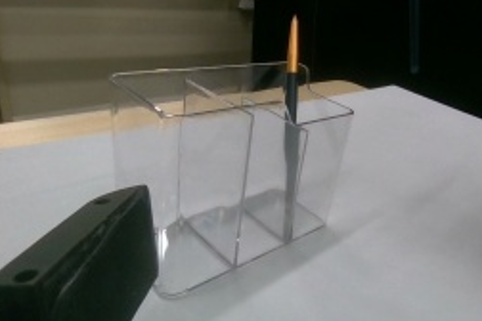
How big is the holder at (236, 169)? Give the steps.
Actual size ≈ 12.7 cm
Opposite edges: (119, 186), (337, 173)
Apparent size = √((337 − 119)² + (186 − 173)²) = 218 px
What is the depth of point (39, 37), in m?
1.292
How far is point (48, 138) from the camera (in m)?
0.377
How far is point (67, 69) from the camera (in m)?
1.397
